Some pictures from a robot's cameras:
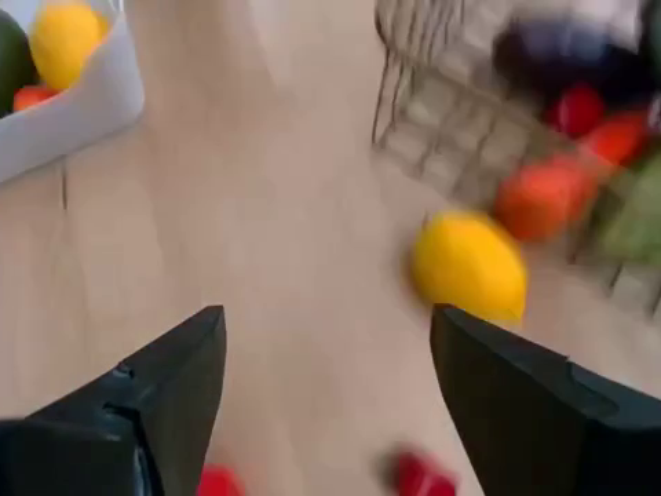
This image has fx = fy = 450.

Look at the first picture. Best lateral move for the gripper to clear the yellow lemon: left.
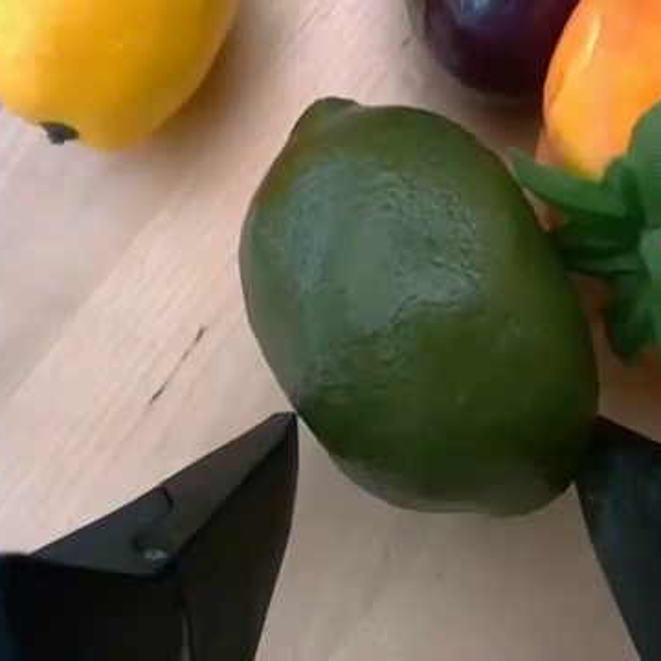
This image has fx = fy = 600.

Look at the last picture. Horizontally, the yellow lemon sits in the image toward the left.
